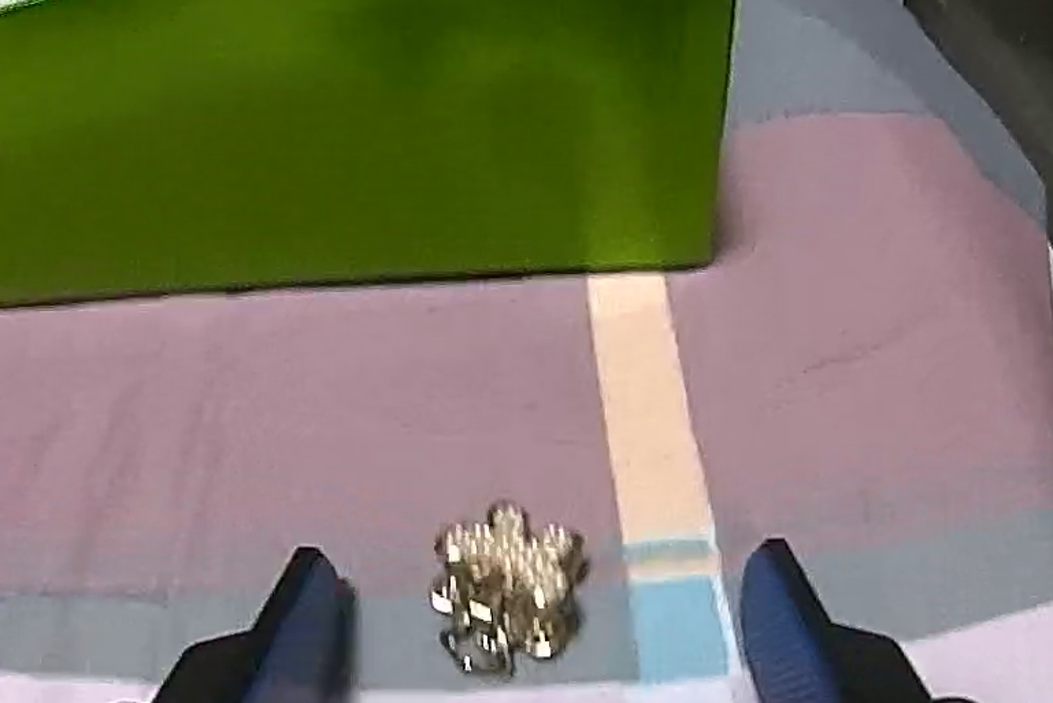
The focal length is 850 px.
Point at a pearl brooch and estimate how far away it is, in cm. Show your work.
Position in the image: (507, 588)
Edges: (498, 675), (516, 505)
Size in pixels = √((516 - 498)² + (675 - 505)²) = 171 px
Real size ≈ 2.5 cm
Distance from the camera = focal length · real size / size in pixels = 850 · 2.5 / 171 = 12.4 cm
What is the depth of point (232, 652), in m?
0.089
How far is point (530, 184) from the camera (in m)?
0.148
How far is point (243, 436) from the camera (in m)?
0.145
